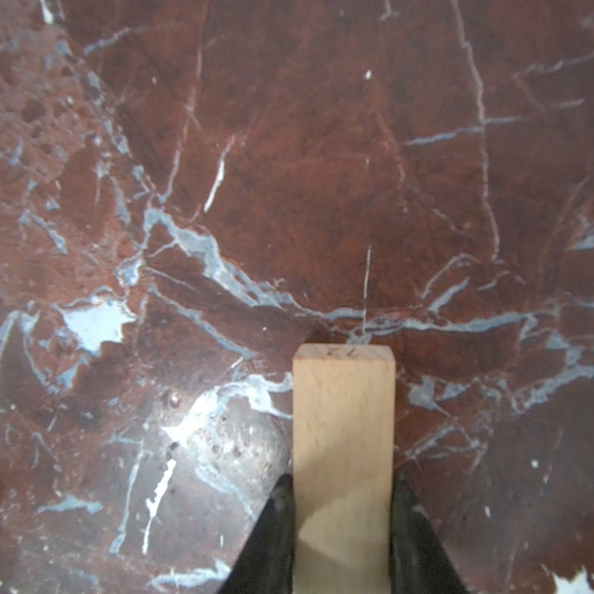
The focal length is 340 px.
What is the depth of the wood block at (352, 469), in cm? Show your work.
Physical span ≈ 2.4 cm
Opposite edges: (293, 469), (392, 469)
Span in the image = 392 - 293 = 99 px
Depth = focal length × physical span / span in the image = 340 × 2.4 / 99 = 8.2 cm
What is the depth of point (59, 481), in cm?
10.6
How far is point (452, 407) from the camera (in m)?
0.094
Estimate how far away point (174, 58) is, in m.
0.089
